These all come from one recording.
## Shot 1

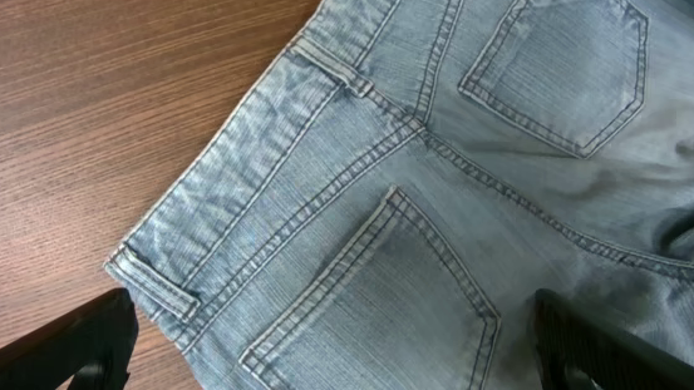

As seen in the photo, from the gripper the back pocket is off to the right.
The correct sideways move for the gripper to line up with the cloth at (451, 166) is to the right.
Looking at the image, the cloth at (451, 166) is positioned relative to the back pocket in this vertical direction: up.
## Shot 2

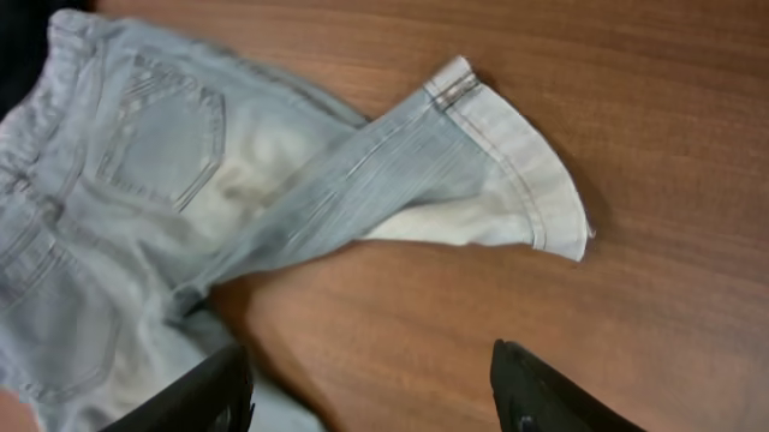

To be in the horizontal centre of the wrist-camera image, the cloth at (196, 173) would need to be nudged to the right.
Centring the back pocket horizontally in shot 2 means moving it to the right.
